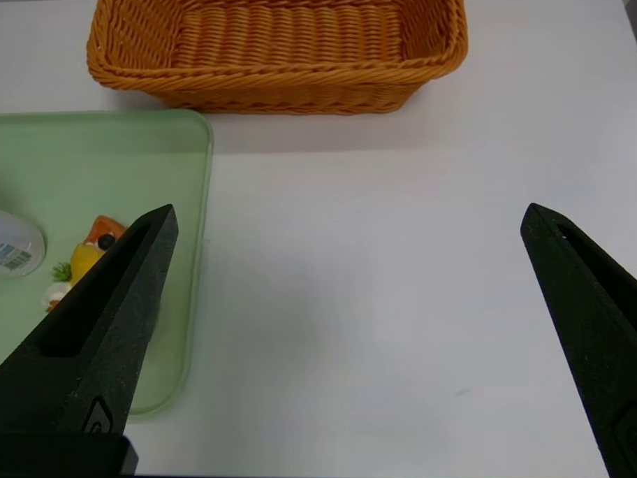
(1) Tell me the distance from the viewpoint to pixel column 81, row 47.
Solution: Roughly 47.5 centimeters.
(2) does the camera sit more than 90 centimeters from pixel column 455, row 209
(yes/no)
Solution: No.
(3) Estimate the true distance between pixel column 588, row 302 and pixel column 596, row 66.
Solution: Roughly 44.9 centimeters.
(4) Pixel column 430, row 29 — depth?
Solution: Roughly 37.8 centimeters.
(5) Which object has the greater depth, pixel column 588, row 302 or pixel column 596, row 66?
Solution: Pixel column 596, row 66.
